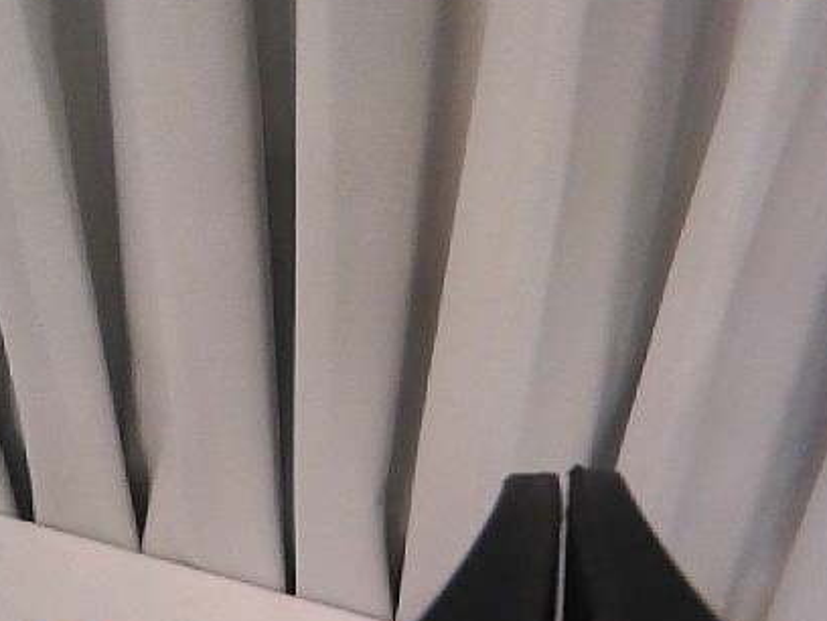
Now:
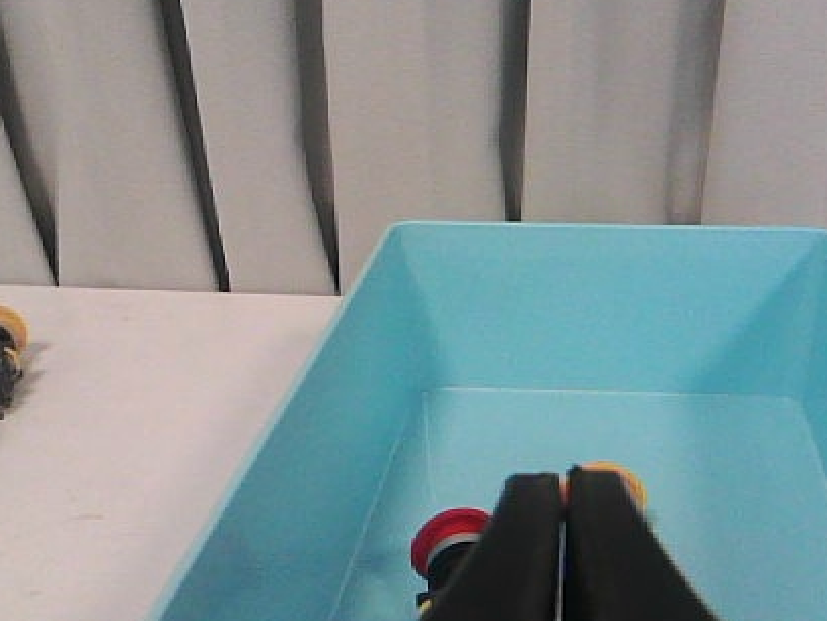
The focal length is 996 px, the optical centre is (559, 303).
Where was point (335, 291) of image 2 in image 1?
[392, 617]
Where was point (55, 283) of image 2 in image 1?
[139, 550]
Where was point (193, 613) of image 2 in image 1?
out of view
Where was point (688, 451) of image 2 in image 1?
out of view
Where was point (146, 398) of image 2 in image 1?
out of view
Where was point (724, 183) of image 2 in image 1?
out of view
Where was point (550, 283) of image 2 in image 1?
out of view
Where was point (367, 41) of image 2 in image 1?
[460, 450]
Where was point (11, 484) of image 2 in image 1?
out of view
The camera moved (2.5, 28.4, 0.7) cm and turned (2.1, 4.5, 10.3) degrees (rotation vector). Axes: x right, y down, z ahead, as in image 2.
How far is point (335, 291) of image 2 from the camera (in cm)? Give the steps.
In image 1: (392, 617)
Lens distortion: small
With the camera's turn undone = (392, 617) rotated by (-2.1, -4.5, -10.3) degrees = (372, 695)
Parallax in y = 695 - 291 = 404 px
Pixels from centre = 695 - 303 = 392 px
Depth = (focal length · move down - pixels from centre · move ahead) / parallax = (996 · 28.4 - 392 · 0.7) / 404 = (28286.4 - 274.4) / 404 = 28012 / 404 = 69.3 cm
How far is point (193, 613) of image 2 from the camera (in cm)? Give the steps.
In image 1: out of view, so can't triangulate
Depth ≈ 29.0 cm
